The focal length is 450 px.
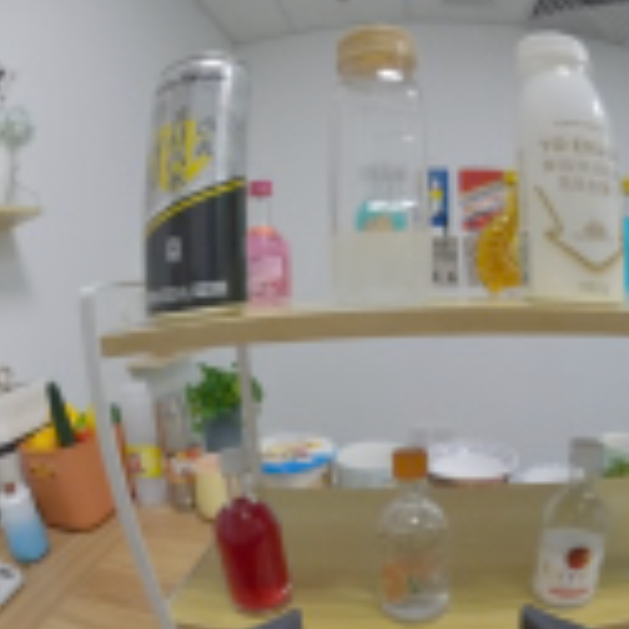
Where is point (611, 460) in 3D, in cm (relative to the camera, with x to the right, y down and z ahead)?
(45.2, 21.0, 53.5)

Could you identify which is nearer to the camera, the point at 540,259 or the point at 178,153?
the point at 540,259

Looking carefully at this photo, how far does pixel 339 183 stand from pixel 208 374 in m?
1.367

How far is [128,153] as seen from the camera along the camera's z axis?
4.480 feet

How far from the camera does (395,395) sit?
79.66 inches

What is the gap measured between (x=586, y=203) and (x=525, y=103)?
0.199ft

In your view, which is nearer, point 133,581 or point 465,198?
point 133,581

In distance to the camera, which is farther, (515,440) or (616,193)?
(515,440)

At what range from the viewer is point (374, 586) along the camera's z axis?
0.231 m

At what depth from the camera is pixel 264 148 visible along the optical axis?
6.946 ft

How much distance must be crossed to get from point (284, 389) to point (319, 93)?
1517 mm

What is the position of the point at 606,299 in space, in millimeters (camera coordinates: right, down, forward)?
(125, -12, 162)

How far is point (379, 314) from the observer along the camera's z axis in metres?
0.171

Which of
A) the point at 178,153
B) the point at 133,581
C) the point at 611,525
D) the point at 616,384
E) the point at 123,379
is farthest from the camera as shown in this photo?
the point at 616,384

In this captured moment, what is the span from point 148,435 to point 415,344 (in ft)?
4.915

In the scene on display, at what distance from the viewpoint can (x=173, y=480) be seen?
670 mm

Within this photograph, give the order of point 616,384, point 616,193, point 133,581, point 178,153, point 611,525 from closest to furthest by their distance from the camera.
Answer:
point 616,193, point 178,153, point 611,525, point 133,581, point 616,384

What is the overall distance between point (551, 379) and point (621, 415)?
449mm

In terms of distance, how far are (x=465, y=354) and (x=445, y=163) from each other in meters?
0.915

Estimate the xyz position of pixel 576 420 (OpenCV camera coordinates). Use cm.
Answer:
(126.4, 48.0, 182.3)

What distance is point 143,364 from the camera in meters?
1.382

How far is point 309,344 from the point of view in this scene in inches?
82.79

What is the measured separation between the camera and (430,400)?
198.8cm
